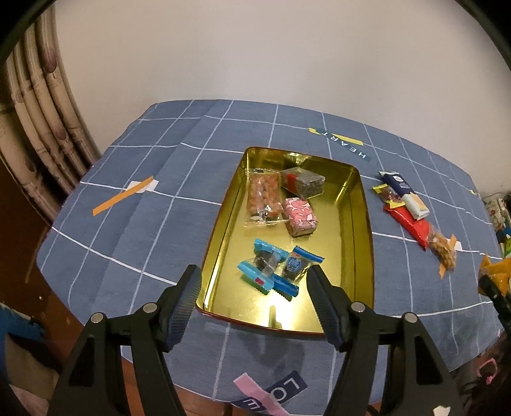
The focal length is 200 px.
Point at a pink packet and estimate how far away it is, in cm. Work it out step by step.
Pixel: (300, 216)
Edges: (297, 197), (304, 235)
Apparent size = sqrt((304 - 297)^2 + (235 - 197)^2) = 39 px
True size: about 5.2 cm
Depth = focal length * true size / apparent size = 200 * 5.2 / 39 = 26.7 cm
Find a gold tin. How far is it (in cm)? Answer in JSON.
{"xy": [361, 224], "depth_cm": 23.3}
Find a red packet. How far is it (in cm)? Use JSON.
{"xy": [410, 221], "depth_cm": 25.7}
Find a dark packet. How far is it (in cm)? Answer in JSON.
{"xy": [307, 182], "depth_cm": 24.9}
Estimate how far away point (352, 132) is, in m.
0.422
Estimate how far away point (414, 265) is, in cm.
22.8
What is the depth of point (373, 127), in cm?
45.0
